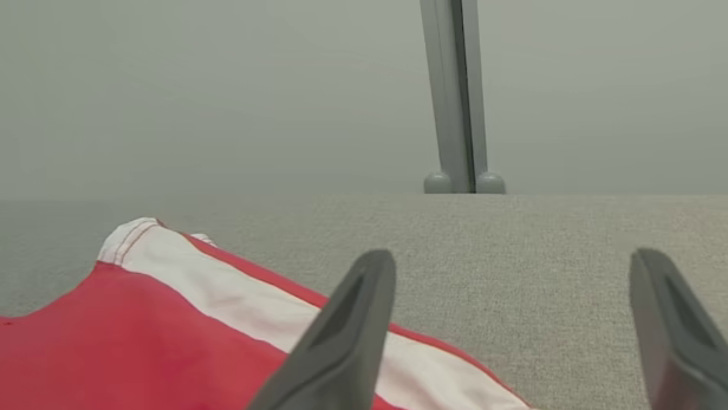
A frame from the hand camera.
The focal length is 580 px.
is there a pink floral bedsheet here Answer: No
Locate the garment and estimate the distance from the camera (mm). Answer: (98,401), 276 mm
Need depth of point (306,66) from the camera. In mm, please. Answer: Maybe 785 mm.
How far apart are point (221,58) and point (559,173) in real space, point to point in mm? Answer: The distance is about 464 mm.
